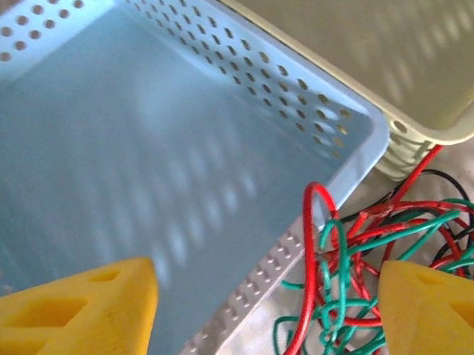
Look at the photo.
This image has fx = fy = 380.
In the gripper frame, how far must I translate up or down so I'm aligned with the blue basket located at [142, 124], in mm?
41 mm down.
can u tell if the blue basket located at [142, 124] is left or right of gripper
Left.
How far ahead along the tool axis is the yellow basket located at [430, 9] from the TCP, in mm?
Roughly 261 mm.
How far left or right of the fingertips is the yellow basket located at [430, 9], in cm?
13.6 cm right.
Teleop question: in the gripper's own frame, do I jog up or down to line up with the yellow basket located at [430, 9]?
Up.
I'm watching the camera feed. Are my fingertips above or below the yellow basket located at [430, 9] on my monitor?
Below.
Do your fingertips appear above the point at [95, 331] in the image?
Yes.
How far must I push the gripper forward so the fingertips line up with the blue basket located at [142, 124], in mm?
Roughly 192 mm.
